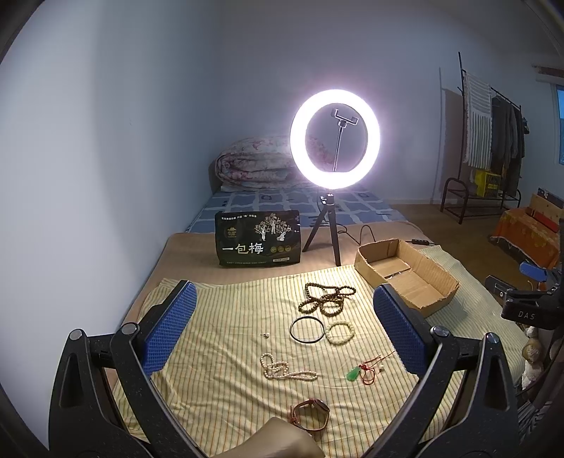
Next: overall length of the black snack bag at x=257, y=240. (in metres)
0.235

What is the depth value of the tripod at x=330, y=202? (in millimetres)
587

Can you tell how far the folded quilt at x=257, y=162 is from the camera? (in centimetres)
128.7

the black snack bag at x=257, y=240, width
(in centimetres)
15.3

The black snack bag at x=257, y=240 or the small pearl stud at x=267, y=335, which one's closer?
small pearl stud

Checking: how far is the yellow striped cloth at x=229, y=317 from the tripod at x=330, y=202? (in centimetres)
39.1

